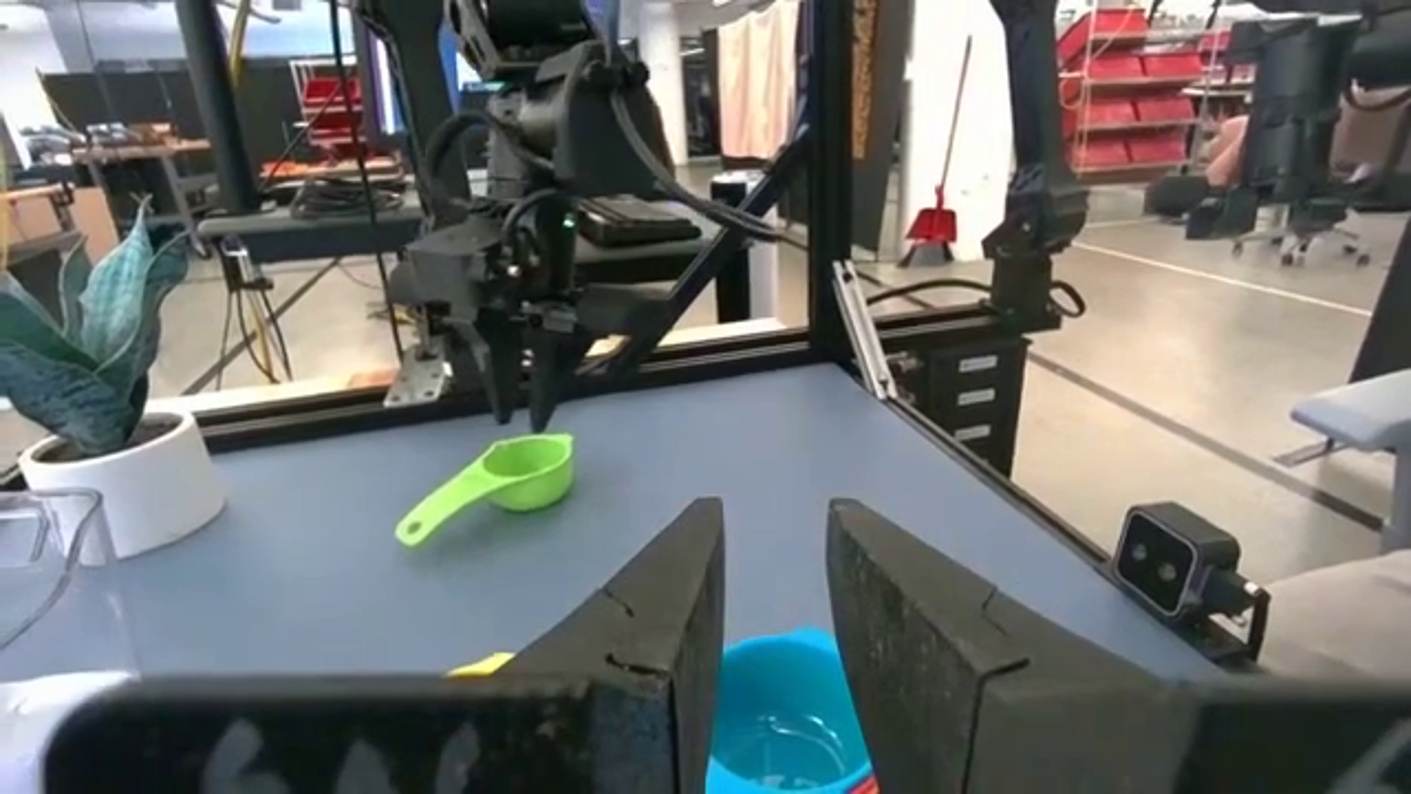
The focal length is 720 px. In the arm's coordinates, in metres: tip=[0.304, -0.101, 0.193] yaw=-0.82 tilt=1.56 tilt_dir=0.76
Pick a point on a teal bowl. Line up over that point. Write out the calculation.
Teal bowl: pixel (777, 717)
Going straight down, the gripper lands: below the picture
Error right in the picture ≈ 0.007 m
Error up in the picture ≈ 0.122 m
Picture right, in the arm's axes = (cos(yaw), sin(yaw)) = (cos(-0.82), sin(-0.82)) = (0.682, -0.731)
Picture up, in the arm's axes = (-sin(yaw), cos(yaw)) = (0.731, 0.682)
Move = error right × picture right + error up × picture up = 0.007 × (0.682, -0.731) + 0.122 × (0.731, 0.682) = (0.094, 0.078) m
New position = tip + move = (0.304, -0.101) + (0.094, 0.078) = (0.398, -0.023) m
Distance to move = √(0.094² + 0.078²) = 0.122 m
Already lined up (within 0.02 m)? 0.122 ≥ 0.02, so no
